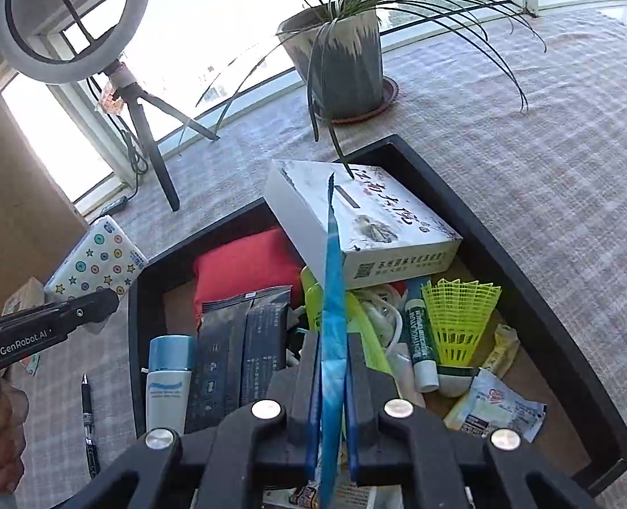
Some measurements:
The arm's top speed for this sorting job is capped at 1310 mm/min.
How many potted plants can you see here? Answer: Just one
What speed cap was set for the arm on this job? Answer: The arm's top speed is capped at 1310 mm/min.
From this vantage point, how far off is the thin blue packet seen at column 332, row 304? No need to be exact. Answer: 5 inches.
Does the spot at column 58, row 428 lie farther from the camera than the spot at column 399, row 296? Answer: Yes.
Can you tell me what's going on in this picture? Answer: A gripper is holding a thin blue item edge-on above a black tray of assorted small items, on a cloth-covered surface by a window with a potted plant and a ring light on a tripod.
